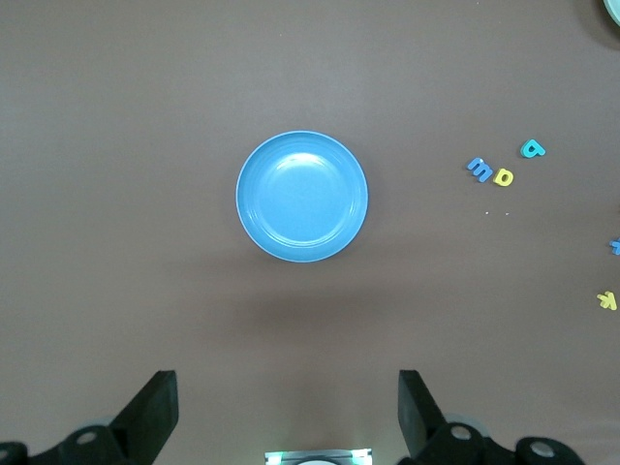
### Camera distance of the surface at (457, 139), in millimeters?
Roughly 572 millimeters from the viewpoint.

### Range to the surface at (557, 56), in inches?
Estimated at 21.6 inches.

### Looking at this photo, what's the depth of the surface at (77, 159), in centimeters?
Estimated at 57.7 centimeters.

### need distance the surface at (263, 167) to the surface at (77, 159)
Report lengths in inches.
That's roughly 11.4 inches.

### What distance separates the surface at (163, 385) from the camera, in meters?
The surface at (163, 385) sits about 0.138 meters away.

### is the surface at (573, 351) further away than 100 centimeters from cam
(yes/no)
no

